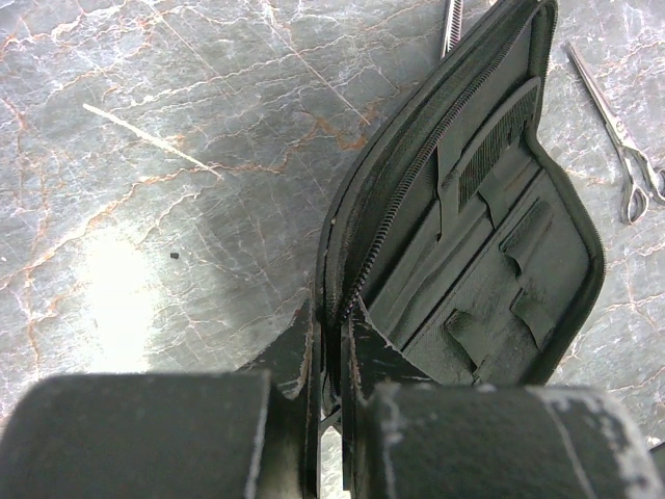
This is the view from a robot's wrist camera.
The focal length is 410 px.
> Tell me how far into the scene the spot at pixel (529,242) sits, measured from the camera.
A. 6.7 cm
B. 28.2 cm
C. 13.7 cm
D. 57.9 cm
B.
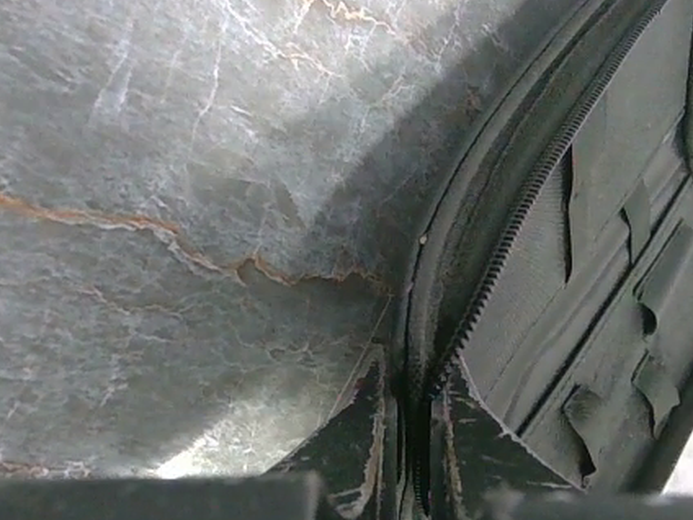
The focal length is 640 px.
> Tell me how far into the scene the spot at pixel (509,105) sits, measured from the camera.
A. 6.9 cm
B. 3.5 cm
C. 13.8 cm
C.
